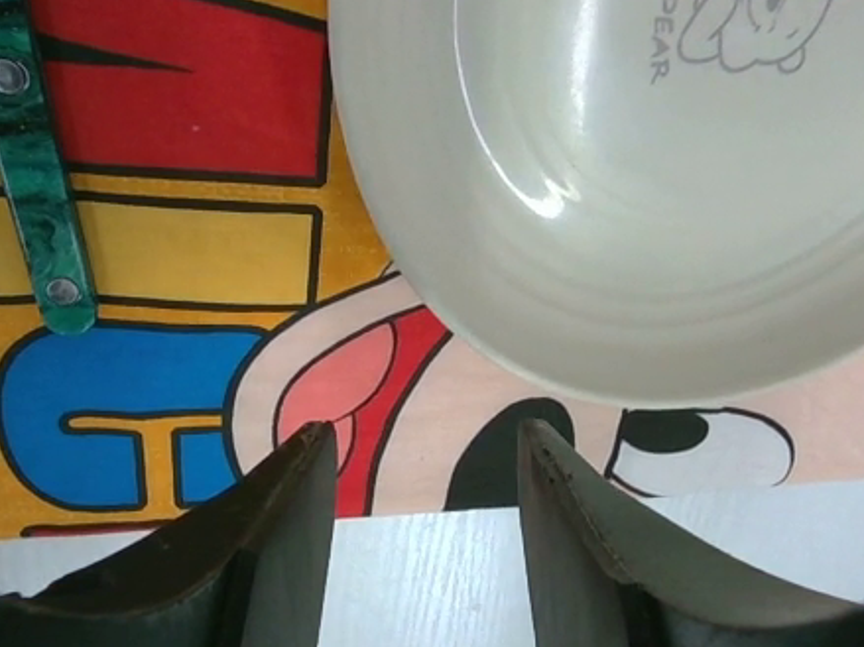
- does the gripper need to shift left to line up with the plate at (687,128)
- No
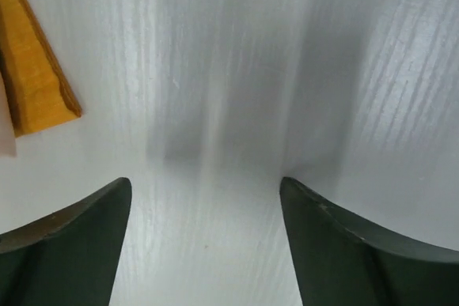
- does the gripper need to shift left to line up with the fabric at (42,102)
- Yes
